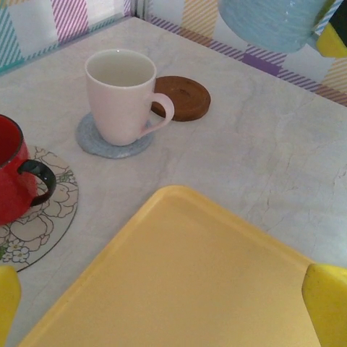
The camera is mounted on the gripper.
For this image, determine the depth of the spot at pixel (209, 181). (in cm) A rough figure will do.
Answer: 37 cm
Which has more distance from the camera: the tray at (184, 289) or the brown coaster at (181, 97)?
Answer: the brown coaster
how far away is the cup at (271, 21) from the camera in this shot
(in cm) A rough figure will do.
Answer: 25 cm
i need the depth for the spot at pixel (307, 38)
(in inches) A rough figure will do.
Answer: 11 in
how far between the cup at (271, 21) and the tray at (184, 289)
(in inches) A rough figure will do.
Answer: 10 in
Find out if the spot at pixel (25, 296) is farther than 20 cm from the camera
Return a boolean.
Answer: true
